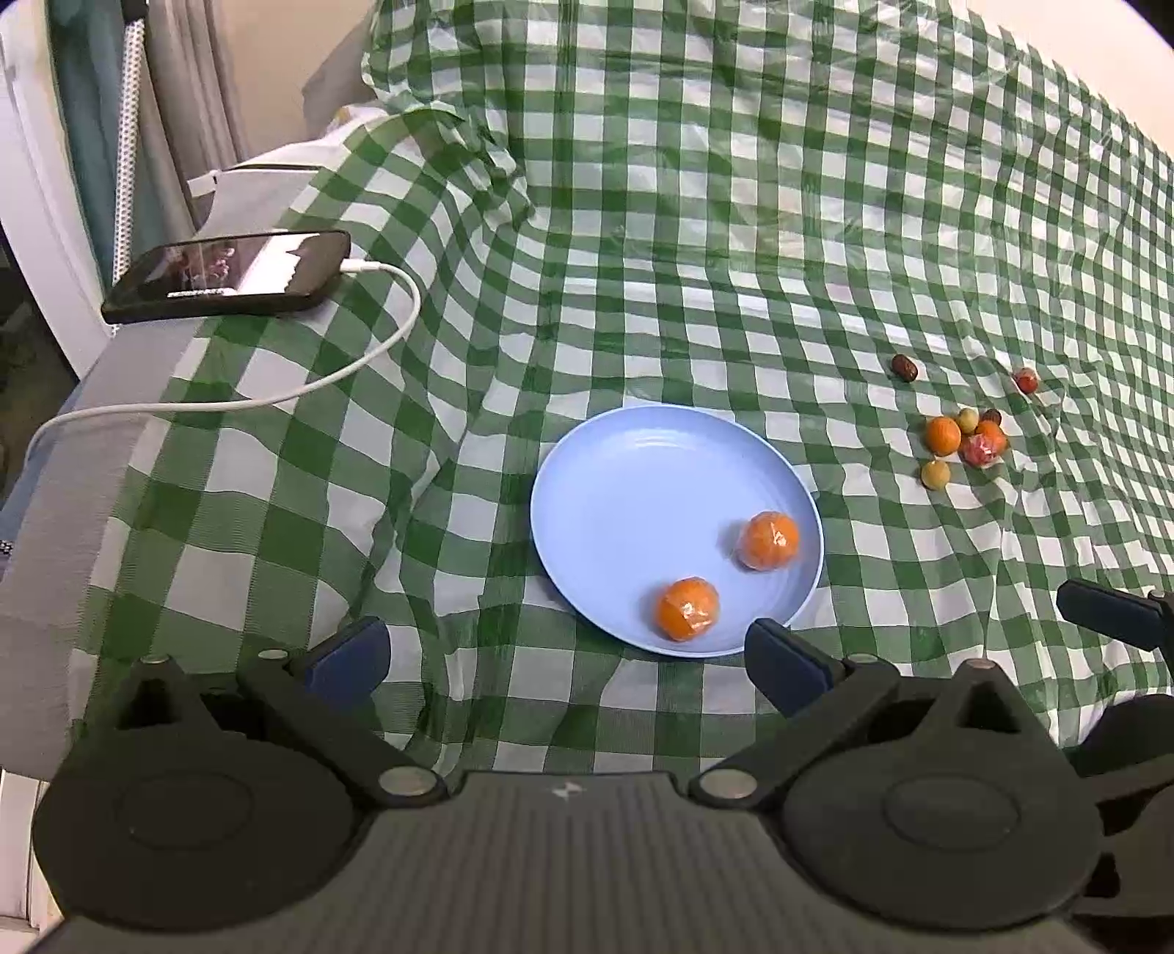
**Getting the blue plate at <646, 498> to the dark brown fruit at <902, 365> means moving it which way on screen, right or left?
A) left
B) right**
B

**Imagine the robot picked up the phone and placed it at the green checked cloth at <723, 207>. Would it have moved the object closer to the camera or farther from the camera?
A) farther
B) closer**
A

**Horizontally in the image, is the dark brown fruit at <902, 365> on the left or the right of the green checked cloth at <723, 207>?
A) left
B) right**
B

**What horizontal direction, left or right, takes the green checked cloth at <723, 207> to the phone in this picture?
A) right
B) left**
B

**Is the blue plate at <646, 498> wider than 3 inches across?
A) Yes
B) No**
A

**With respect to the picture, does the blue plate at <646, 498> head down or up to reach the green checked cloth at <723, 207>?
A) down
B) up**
B

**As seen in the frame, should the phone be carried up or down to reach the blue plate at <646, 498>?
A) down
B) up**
A

